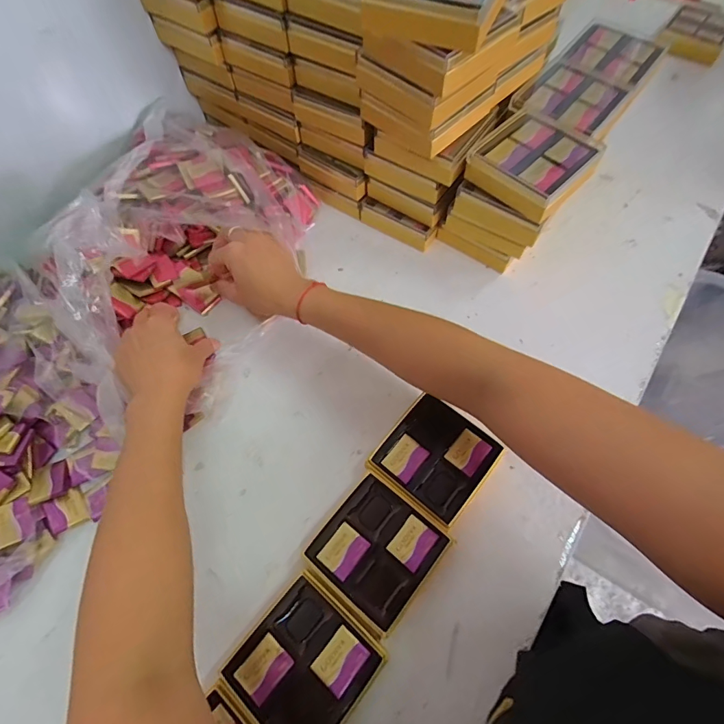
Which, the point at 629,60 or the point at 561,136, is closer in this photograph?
the point at 561,136

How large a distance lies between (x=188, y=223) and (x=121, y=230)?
2.92 inches

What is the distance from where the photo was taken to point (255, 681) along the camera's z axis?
333 mm

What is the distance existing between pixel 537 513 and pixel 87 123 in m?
0.676

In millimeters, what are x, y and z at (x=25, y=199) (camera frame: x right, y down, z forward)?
(-406, -196, 513)

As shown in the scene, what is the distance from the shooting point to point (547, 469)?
0.304m

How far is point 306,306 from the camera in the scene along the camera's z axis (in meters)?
0.414

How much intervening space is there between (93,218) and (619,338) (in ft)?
1.890

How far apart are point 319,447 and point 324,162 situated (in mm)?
365

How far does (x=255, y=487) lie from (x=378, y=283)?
280 mm

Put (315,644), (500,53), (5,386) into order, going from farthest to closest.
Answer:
1. (5,386)
2. (500,53)
3. (315,644)

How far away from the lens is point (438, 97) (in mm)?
369

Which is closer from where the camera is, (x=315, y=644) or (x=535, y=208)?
(x=315, y=644)

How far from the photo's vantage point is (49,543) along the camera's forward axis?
0.402 meters

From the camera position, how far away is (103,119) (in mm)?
529

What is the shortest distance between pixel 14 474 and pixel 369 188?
497 mm

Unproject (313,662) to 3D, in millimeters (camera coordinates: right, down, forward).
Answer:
(-38, 238, 338)

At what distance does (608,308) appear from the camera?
0.503 metres

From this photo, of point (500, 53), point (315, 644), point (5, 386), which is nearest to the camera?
point (315, 644)

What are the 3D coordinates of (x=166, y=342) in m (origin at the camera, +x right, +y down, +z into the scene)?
(-0.190, -0.019, 0.414)

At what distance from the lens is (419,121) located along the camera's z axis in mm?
404

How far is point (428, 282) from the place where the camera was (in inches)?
20.96

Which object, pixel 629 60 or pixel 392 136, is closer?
pixel 392 136
